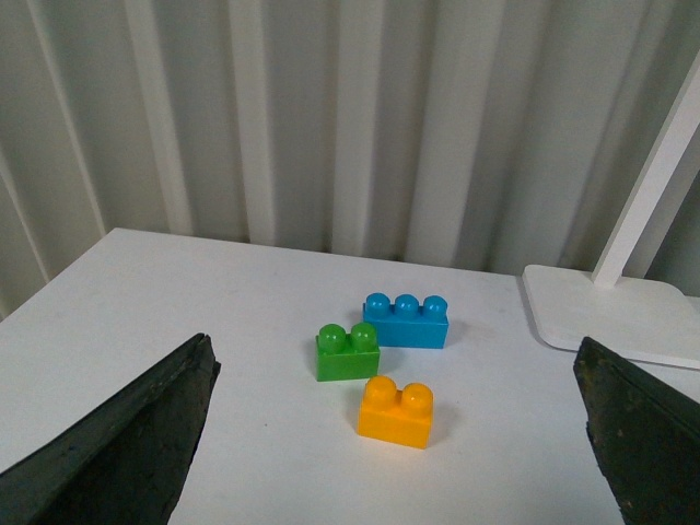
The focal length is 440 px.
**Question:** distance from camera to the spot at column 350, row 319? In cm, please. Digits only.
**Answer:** 54.6

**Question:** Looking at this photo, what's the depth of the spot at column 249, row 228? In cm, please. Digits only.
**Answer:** 71.8

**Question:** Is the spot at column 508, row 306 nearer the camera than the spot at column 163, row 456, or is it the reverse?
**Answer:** spot at column 163, row 456

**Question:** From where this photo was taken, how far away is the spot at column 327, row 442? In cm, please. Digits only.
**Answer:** 39.8

